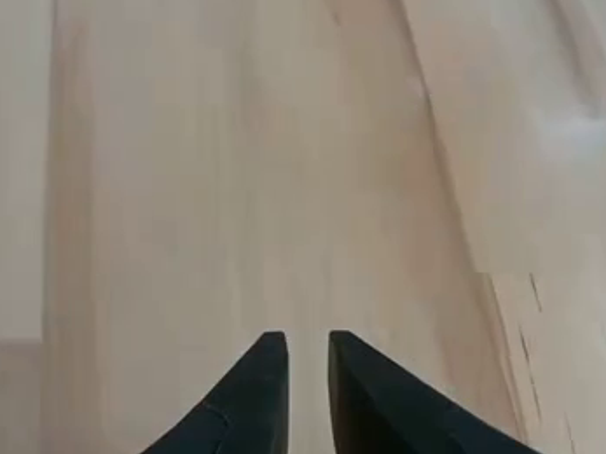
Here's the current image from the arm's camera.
Find which of the surface at [320, 138] and the surface at [545, 21] lies farther from the camera. Reply in plain English.
Looks like the surface at [545, 21].
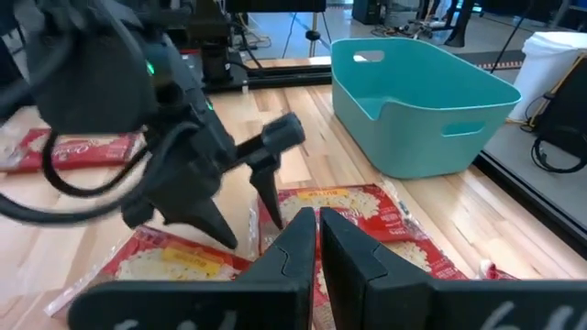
Find which of the surface at [467, 96] and the surface at [536, 45] lies farther from the camera. Reply in plain English.
Looks like the surface at [536, 45].
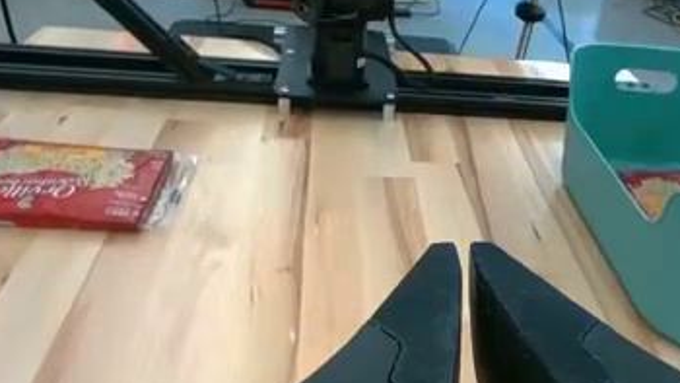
Find which of the surface at [360, 199] and the surface at [255, 347] lies farther from the camera. Reply in plain English.
Looks like the surface at [360, 199].
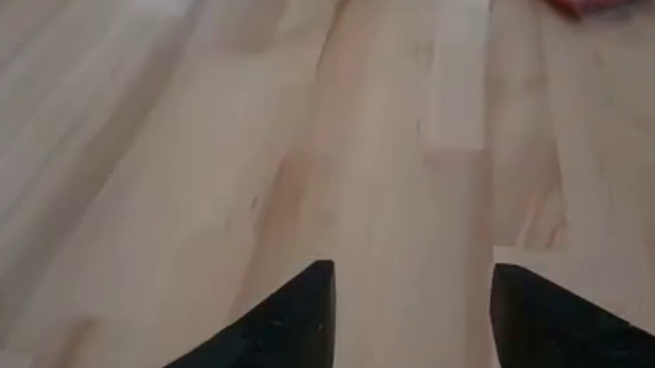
Find which of the surface at [492, 257] and the surface at [471, 21] lies farther from the camera. Reply in plain English.
Looks like the surface at [471, 21].
